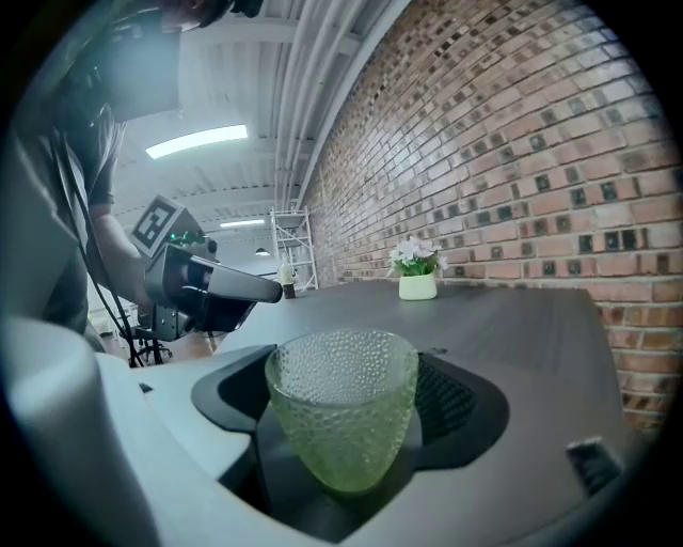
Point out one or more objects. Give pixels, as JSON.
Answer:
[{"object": "green bumpy glass cup", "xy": [342, 411]}]

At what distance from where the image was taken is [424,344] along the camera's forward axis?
9.10 inches

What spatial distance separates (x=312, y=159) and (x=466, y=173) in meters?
2.34

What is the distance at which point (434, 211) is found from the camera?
24.38 inches

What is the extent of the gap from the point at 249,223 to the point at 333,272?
3.50 meters

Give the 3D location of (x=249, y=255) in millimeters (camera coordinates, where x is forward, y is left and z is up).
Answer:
(4451, 2773, 402)

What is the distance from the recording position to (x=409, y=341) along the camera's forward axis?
25.2 centimetres

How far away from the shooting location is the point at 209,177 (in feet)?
7.96

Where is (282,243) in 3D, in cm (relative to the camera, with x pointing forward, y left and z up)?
(287.7, 110.1, 48.8)

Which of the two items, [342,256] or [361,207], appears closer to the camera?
[361,207]

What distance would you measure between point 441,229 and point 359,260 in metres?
0.78

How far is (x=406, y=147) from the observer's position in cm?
67.1

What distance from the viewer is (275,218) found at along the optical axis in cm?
263.5

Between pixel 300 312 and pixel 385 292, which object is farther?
pixel 385 292

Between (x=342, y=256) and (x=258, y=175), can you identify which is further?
(x=258, y=175)

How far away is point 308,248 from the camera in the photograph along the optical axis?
2.80 metres

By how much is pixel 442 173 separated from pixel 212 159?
9.564 ft

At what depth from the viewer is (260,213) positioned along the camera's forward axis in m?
4.49
